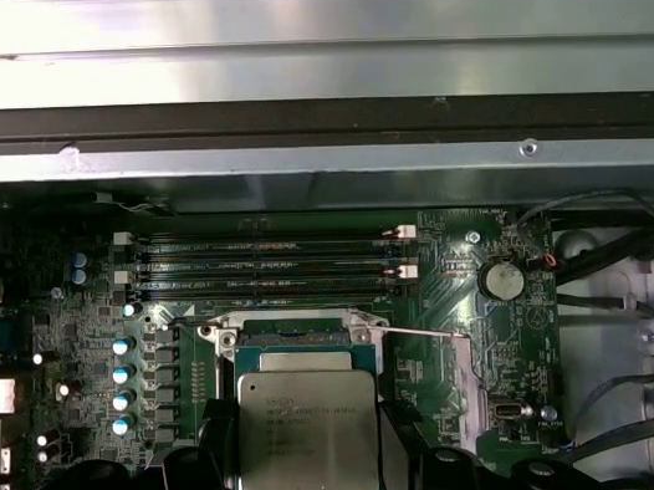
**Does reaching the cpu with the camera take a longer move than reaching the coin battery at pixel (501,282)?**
no

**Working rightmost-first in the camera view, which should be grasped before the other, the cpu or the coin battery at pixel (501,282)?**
the coin battery

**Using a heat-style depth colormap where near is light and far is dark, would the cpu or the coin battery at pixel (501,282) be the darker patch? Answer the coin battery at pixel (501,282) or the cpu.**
the coin battery

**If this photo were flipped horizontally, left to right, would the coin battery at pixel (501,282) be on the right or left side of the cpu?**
left

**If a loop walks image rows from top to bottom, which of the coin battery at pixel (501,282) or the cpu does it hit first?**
the coin battery

